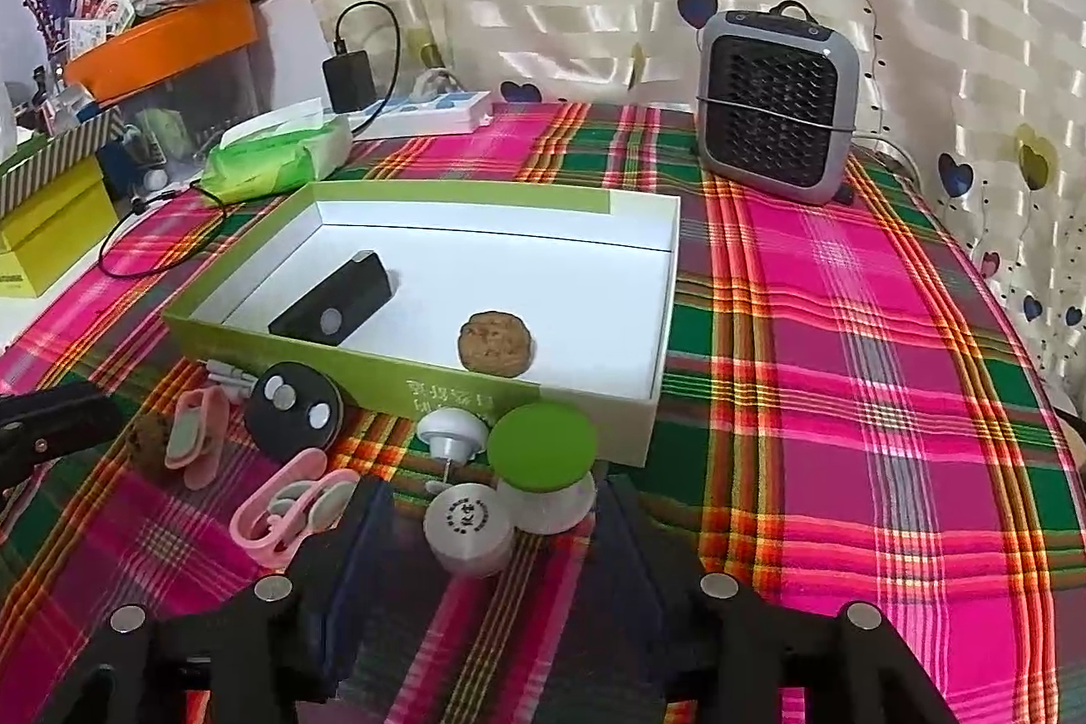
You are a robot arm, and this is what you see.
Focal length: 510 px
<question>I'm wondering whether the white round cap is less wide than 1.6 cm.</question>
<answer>no</answer>
